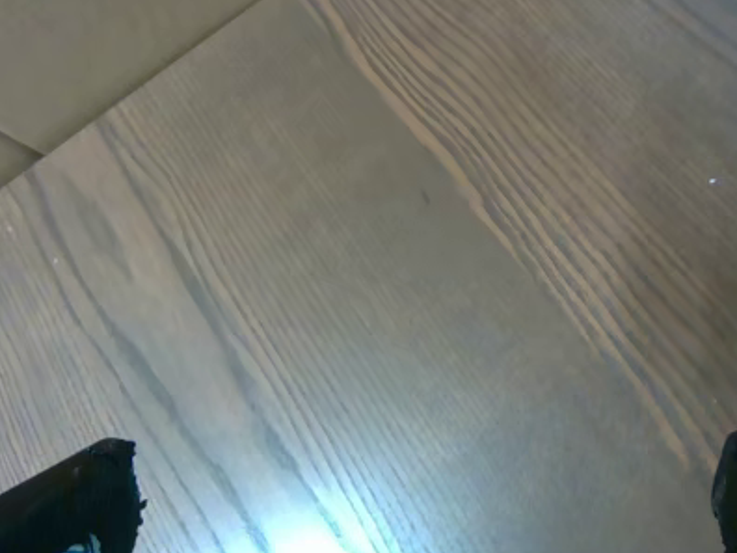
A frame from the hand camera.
line length the spot at [626, 317] to the spot at [276, 187] (cm):
25.3
depth of the spot at [332, 116] (cm):
44.2
distance camera to the spot at [25, 267] (cm):
46.9
the spot at [343, 552] distance from lens (cm):
36.9
the spot at [194, 462] depth (from camera) (cm):
40.4
camera-to-spot at [276, 187] distance (cm):
43.8
